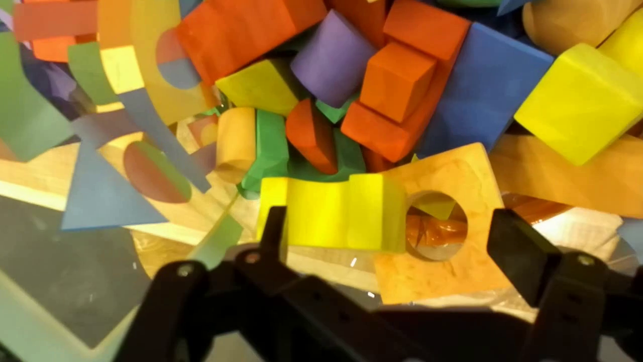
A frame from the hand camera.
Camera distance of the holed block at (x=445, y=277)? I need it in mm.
190 mm.
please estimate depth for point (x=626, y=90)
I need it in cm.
14.1 cm.
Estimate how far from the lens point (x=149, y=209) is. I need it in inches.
6.3 in.
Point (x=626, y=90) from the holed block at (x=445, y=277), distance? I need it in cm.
11.1 cm.
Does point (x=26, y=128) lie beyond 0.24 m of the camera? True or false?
False.
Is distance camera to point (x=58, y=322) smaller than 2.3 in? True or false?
False.
